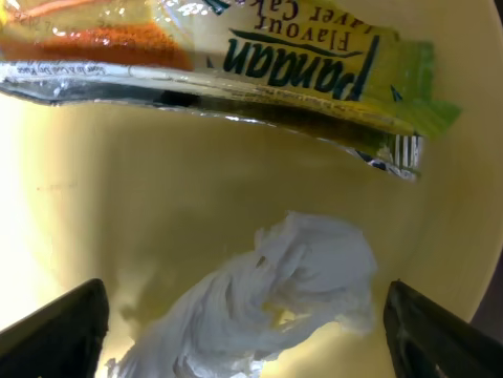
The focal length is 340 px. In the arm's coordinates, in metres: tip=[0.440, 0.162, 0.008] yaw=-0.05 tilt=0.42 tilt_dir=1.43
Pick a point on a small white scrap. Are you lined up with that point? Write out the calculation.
Small white scrap: at (304, 274)
Where the gripper would land: (241, 312)
Gap right in the picture ≈ 0.016 m
Gap up in the picture ≈ 0.012 m
Picture right, in the arm's axes = (cos(yaw), sin(yaw)) = (cos(-0.05), sin(-0.05)) = (0.999, -0.050)
Picture up, in the arm's axes = (-sin(yaw), cos(yaw)) = (0.050, 0.999)
Move = gap right * picture right + gap up * picture up = 0.016 * (0.999, -0.050) + 0.012 * (0.050, 0.999) = (0.017, 0.011) m
Goal = tip + move = (0.440, 0.162) + (0.017, 0.011) = (0.457, 0.173) m
Distance to move = sqrt(0.017^2 + 0.011^2) = 0.02025 m
Lined up (within 0.02 m)? 0.02025 >= 0.02, so no
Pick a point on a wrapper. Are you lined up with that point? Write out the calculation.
Wrapper: at (281, 63)
Where the gripper would land: (241, 312)
Gap right in the picture ≈ 0.010 m
Gap up in the picture ≈ 0.068 m
Picture right, in the arm's axes = (cos(yaw), sin(yaw)) = (cos(-0.05), sin(-0.05)) = (0.999, -0.050)
Picture up, in the arm's axes = (-sin(yaw), cos(yaw)) = (0.050, 0.999)
Move = gap right * picture right + gap up * picture up = 0.010 * (0.999, -0.050) + 0.068 * (0.050, 0.999) = (0.013, 0.067) m
Goal = tip + move = (0.440, 0.162) + (0.013, 0.067) = (0.453, 0.229) m
Distance to move = sqrt(0.013^2 + 0.067^2) = 0.068 m
Lined up (within 0.02 m)? 0.068 >= 0.02, so no
